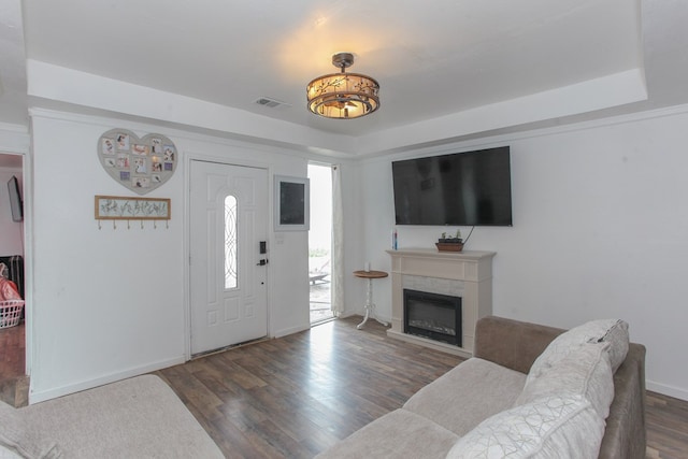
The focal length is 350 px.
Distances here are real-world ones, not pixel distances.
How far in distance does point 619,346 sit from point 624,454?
1.91ft

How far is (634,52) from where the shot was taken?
249cm

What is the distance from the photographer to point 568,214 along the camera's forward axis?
346 centimetres

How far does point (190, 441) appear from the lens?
1474mm

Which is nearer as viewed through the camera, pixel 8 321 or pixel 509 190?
pixel 509 190

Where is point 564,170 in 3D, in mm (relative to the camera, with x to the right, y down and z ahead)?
(2167, -580, 3471)

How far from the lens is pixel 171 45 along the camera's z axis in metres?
2.37

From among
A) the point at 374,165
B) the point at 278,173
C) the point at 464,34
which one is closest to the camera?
the point at 464,34

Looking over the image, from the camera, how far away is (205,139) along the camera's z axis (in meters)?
3.75

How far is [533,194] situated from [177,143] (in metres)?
3.69

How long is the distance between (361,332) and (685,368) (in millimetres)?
3063

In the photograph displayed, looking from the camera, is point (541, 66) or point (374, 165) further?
point (374, 165)

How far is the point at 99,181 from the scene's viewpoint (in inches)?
122

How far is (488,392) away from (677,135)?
8.86 feet

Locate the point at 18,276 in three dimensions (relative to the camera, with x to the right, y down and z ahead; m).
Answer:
(-4.96, 0.72, 5.40)

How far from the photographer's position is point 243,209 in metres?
4.11

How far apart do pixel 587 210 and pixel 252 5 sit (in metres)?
3.31

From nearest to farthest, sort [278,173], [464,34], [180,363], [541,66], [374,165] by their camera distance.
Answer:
[464,34]
[541,66]
[180,363]
[278,173]
[374,165]

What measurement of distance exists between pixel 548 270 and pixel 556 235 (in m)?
0.36

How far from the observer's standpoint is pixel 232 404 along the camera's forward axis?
2775mm

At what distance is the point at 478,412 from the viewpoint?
1795 mm

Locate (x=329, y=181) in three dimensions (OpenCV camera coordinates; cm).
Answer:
(-24, -81, 592)

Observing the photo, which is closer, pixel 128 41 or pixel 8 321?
pixel 128 41
